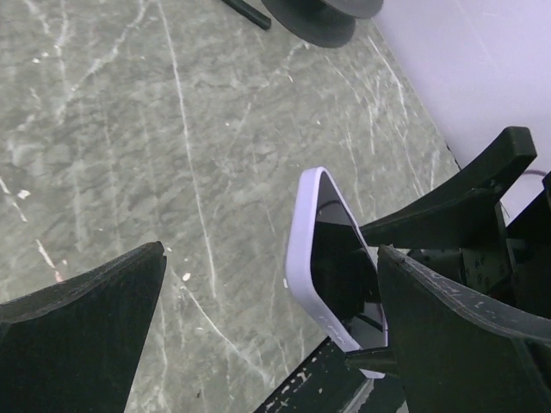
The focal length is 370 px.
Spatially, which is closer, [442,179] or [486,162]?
[486,162]

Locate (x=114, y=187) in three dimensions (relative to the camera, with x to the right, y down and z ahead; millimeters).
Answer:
(-139, -17, 324)

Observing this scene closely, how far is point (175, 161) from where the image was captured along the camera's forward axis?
1.188 ft

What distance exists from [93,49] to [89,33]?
1.7cm

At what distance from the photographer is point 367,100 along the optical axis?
1.834 feet

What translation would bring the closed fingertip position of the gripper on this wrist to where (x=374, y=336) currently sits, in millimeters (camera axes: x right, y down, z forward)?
(66, 65, 86)

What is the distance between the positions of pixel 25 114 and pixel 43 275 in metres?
0.134

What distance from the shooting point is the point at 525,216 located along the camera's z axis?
19.6cm

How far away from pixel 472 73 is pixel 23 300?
699 millimetres

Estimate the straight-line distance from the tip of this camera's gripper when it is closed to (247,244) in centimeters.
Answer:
22.8

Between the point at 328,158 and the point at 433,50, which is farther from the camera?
the point at 433,50

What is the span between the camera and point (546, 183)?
0.175 meters

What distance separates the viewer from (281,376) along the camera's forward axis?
1.153 ft

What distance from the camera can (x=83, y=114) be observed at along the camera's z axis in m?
0.329

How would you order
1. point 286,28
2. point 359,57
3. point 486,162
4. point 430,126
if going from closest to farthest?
point 486,162, point 286,28, point 359,57, point 430,126

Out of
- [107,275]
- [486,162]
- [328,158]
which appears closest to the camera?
[107,275]

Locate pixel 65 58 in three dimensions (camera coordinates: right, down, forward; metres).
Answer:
(-0.189, -0.132, 0.336)

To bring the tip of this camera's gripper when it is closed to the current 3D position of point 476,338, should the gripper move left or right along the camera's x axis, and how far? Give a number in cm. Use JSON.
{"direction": "right", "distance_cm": 4.2}

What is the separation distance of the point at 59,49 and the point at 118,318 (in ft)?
1.053

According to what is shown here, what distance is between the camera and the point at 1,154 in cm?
28.7

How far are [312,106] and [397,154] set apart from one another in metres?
0.159

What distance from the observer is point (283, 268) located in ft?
1.276

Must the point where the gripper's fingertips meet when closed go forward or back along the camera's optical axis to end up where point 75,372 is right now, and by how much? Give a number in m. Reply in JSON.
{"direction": "back", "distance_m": 0.060}

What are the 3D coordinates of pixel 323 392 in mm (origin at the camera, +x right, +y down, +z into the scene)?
(48, 186, 367)

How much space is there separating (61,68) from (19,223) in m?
0.145

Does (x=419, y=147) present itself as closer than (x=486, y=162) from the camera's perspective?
No

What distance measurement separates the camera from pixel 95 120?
1.095 ft
